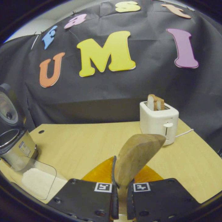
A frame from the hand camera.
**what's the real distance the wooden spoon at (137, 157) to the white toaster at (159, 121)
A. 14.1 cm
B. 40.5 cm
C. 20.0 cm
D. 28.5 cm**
D

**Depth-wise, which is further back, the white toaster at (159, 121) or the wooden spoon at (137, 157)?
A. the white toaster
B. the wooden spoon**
A

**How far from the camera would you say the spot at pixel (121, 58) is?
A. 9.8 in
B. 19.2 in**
B

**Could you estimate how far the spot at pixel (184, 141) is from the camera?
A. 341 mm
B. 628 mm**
A

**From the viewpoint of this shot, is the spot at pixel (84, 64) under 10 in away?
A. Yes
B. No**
B

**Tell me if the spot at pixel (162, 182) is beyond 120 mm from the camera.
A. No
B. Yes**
A

